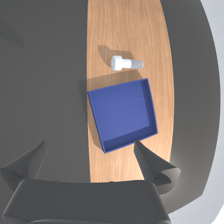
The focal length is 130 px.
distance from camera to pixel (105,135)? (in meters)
Approximately 0.270 m
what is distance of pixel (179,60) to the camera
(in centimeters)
Approximately 32.2 cm
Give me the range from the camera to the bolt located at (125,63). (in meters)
Approximately 0.248 m
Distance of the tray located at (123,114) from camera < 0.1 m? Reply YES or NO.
NO
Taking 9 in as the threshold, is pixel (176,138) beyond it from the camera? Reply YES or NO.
YES
